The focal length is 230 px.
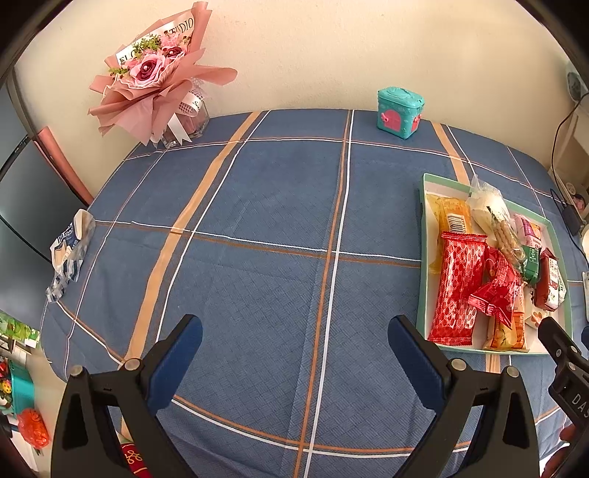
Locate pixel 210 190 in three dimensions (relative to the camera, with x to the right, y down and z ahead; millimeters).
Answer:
(-136, -101, 346)

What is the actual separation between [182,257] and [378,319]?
10.11 inches

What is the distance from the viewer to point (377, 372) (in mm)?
185

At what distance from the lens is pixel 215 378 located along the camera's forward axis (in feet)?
0.660

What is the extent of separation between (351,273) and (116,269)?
0.362 m

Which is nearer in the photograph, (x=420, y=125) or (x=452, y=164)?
(x=452, y=164)

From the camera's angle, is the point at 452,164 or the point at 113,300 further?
the point at 452,164

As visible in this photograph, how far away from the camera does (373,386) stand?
0.179 meters

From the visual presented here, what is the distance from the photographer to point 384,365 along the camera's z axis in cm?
18.8

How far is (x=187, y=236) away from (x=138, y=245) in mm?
104

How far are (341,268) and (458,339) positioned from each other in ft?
0.515

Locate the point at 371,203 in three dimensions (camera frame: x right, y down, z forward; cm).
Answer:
(10.5, -6.5, 28.8)

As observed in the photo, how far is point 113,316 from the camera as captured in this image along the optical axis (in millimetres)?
251

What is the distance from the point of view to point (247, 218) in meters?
0.303

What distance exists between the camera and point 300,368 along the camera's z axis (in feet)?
0.654

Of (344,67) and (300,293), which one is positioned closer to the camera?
(300,293)

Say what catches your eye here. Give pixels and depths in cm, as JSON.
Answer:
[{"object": "tray", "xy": [426, 257], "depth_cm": 20.8}]

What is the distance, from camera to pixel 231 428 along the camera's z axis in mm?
171
